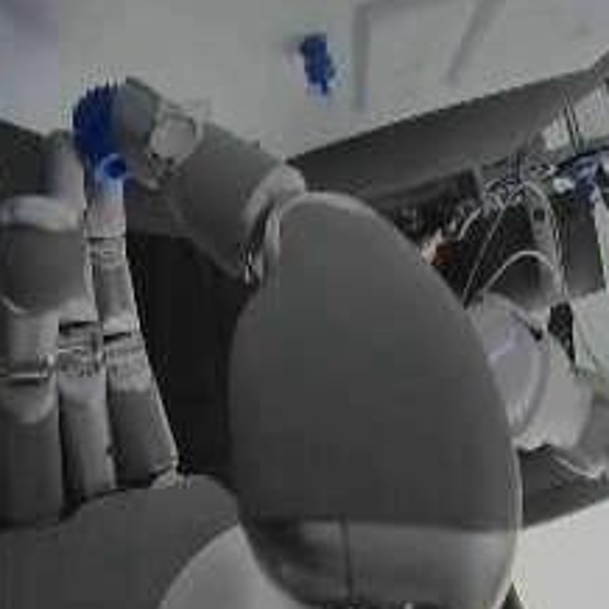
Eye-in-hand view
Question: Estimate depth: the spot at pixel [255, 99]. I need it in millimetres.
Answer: 198 millimetres.

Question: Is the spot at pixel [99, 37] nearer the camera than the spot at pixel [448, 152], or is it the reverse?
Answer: The spot at pixel [99, 37].

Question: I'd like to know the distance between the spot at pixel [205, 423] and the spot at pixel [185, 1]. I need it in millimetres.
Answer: 1280 millimetres.

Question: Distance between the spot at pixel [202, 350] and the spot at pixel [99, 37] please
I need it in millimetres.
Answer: 1294 millimetres.

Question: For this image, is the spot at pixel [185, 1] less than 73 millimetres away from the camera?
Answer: No.

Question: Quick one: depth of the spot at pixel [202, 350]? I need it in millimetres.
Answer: 1347 millimetres.

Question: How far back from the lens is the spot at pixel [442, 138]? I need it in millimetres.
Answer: 411 millimetres.

